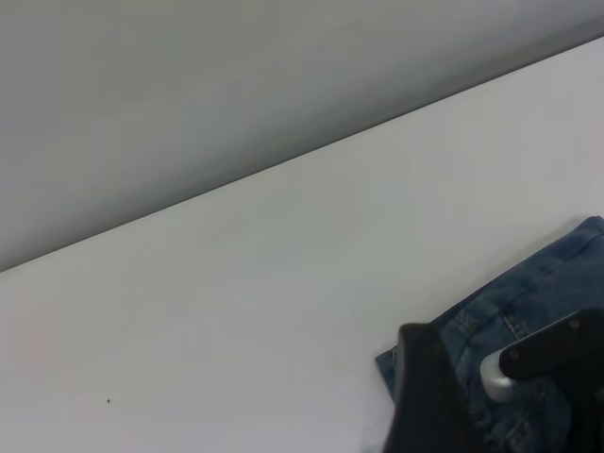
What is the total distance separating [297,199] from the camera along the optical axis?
57.0 centimetres

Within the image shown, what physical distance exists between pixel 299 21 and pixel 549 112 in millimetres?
255

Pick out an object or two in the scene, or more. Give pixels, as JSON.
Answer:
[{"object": "pants", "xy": [528, 293]}]

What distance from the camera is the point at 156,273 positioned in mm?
556

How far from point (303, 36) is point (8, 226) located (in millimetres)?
358

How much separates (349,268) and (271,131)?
20.4cm

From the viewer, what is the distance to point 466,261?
1.609ft

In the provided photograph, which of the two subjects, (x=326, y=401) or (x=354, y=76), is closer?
(x=326, y=401)

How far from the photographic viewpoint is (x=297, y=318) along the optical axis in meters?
0.496

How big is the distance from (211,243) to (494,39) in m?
0.388

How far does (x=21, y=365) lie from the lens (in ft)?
1.747

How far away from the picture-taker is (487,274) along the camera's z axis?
18.78 inches

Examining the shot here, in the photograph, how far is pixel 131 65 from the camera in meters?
0.508

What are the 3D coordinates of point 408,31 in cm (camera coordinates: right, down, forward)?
(10.3, -20.7, 59.7)

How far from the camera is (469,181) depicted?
539mm

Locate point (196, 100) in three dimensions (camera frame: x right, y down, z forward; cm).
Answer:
(-10.8, -12.9, 56.4)
